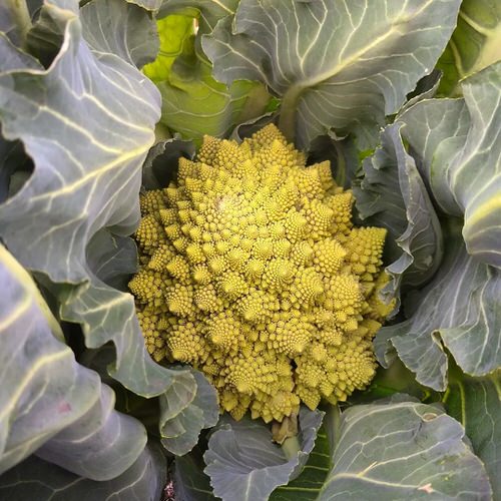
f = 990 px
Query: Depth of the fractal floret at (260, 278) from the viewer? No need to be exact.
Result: 567 millimeters
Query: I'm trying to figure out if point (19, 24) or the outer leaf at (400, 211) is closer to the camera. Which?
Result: point (19, 24)
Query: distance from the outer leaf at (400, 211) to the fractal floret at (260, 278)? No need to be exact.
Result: 93 millimeters
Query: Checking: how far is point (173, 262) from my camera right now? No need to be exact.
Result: 567 millimeters
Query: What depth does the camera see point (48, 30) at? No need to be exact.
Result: 479 millimeters
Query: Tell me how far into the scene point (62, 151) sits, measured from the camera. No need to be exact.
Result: 456 millimeters
